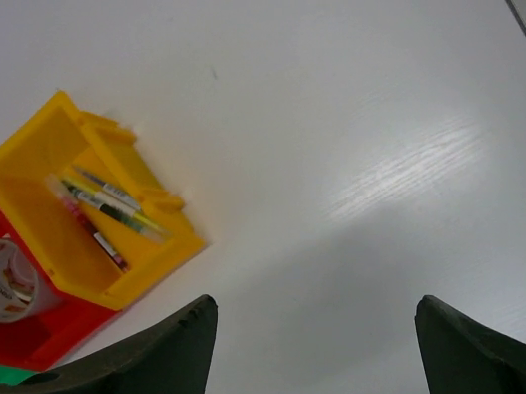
[request] Does aligning the hand with the red container at x=31, y=343 involve moving right?
[reply] No
[request] Measure how far the yellow container at x=62, y=137 is from the gripper's fingertips. Roughly is fine.
[reply] About 36 cm
[request] Approach-axis distance from fingertips to the red container at x=31, y=343, please. Roughly is fine.
[reply] About 11 cm
